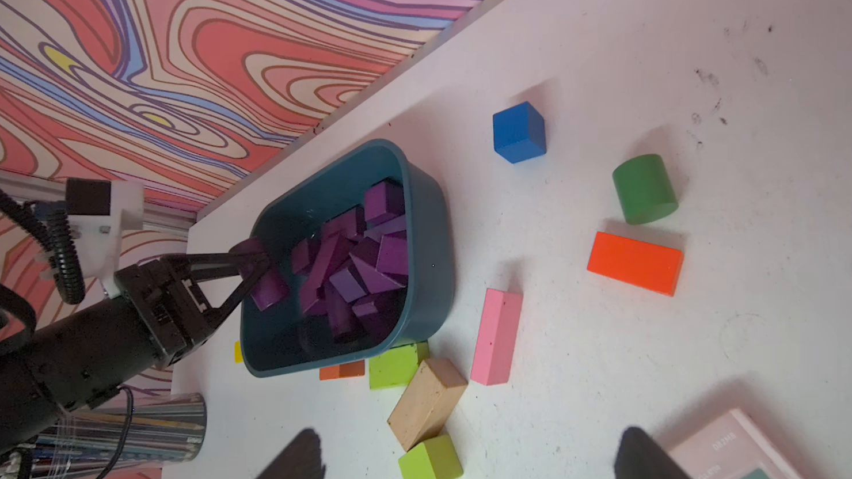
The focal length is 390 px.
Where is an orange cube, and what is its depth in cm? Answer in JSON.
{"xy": [646, 265], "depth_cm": 23.3}
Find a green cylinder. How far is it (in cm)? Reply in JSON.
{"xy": [642, 181], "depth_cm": 22.8}
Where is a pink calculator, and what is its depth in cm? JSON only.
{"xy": [730, 459], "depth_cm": 19.0}
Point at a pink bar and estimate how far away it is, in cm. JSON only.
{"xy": [493, 361], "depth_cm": 26.7}
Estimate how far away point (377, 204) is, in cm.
36.6
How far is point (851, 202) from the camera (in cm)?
19.4
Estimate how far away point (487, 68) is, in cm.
35.7
